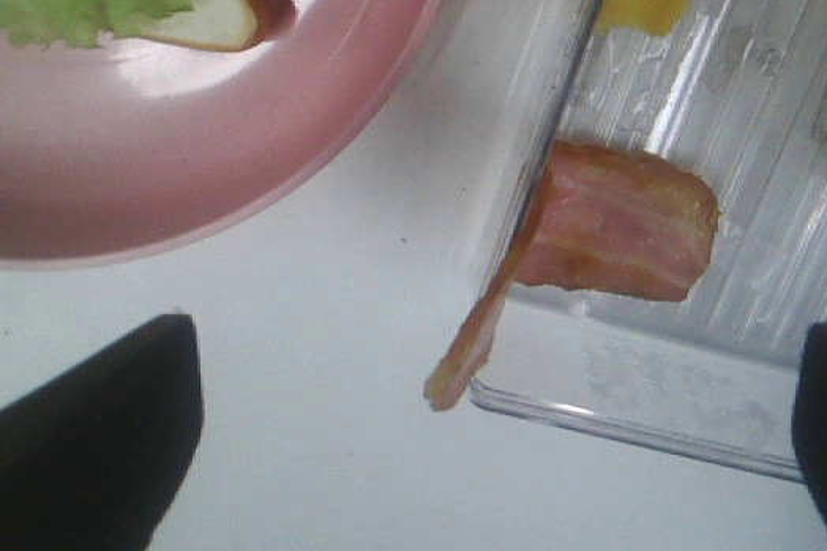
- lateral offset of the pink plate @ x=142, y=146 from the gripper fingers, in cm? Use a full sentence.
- I need to move sideways to line up with the pink plate @ x=142, y=146, and the move is 9.5cm to the left.
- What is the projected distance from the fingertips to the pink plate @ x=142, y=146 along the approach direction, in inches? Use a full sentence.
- The forward offset of the pink plate @ x=142, y=146 from the gripper's fingertips along the tool axis is 4.0in.
